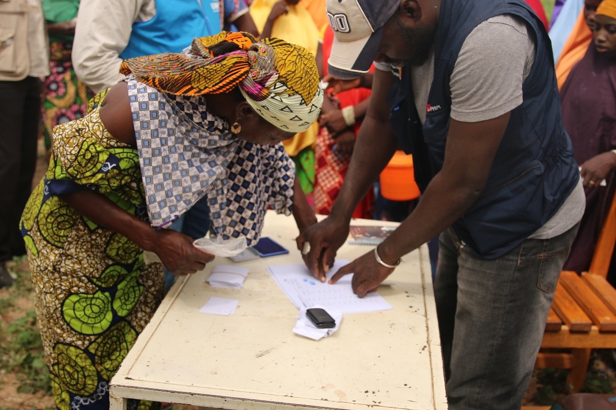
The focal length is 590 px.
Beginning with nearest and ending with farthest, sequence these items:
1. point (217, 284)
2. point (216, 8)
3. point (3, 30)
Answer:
point (217, 284)
point (216, 8)
point (3, 30)

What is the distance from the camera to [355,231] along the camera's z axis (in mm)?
2369

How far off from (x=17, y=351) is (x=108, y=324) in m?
1.59

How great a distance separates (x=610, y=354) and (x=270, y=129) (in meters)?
2.55

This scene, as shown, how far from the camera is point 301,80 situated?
5.17ft

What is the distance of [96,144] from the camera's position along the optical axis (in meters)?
1.58

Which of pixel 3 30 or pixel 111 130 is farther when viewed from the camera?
pixel 3 30

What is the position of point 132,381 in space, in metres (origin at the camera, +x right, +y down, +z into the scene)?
(-0.42, 0.42, 1.41)

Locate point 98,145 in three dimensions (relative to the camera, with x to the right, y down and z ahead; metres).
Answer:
(-0.55, -0.16, 1.58)

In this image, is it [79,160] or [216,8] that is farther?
[216,8]

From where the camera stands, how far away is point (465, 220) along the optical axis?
1683 mm

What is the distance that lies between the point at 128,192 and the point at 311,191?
2.12 meters

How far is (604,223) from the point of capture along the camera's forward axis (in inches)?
106

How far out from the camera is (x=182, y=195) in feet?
5.44

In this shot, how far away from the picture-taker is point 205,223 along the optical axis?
2.34 meters

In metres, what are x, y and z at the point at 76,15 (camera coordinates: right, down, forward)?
(-1.59, -1.30, 4.13)

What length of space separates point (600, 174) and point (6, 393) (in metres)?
2.89

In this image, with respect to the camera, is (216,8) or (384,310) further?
(216,8)

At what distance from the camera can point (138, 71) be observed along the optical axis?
5.38ft

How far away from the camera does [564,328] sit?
2.38 metres

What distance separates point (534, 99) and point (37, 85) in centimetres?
330

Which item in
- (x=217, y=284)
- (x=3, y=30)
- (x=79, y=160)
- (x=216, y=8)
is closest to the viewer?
(x=79, y=160)

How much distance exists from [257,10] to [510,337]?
9.72 feet
